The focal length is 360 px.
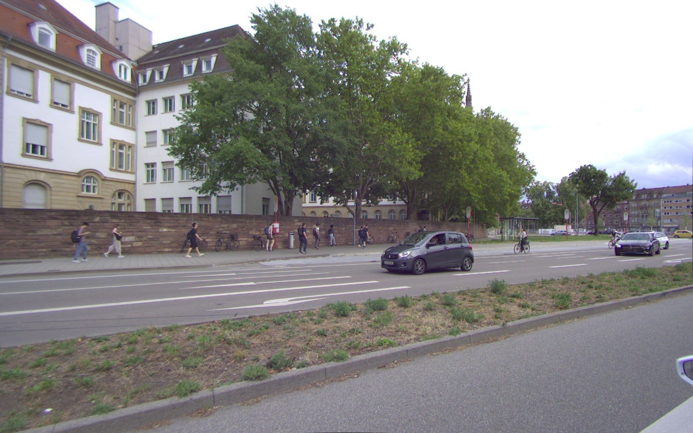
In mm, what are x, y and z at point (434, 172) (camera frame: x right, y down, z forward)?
(8361, -4438, 34988)

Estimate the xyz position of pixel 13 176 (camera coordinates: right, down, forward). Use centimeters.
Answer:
(-2565, -313, 2716)

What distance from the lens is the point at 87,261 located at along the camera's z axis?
1463 centimetres

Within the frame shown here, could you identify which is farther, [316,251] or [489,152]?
[489,152]

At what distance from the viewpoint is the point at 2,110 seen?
2669 cm

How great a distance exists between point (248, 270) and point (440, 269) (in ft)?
22.7

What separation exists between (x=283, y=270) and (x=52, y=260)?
10128 mm

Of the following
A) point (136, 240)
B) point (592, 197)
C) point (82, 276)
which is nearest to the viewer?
point (82, 276)

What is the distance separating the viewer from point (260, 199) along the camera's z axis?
33.9 metres

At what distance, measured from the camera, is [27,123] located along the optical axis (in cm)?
2833

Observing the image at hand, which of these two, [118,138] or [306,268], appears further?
[118,138]

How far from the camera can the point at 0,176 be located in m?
26.4

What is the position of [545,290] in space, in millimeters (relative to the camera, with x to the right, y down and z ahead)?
(4086, 1420, 7380)

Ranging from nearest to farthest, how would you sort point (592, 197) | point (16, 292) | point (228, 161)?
point (16, 292)
point (228, 161)
point (592, 197)

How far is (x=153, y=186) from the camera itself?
35379 mm

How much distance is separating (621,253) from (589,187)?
39.8 metres

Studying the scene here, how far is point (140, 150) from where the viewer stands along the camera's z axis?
36.1m

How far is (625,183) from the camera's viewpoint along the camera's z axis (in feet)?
176

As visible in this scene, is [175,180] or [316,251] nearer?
[316,251]

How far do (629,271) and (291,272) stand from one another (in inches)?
397

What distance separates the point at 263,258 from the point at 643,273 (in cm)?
1490

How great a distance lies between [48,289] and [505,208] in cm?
5993

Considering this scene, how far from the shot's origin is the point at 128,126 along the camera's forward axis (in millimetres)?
36087
